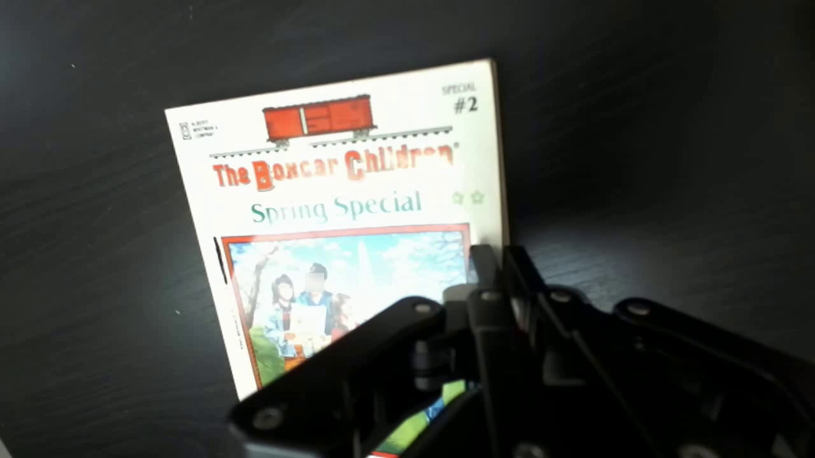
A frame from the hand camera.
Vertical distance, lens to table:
18.2 centimeters.
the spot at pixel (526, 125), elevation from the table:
0.0 centimeters.
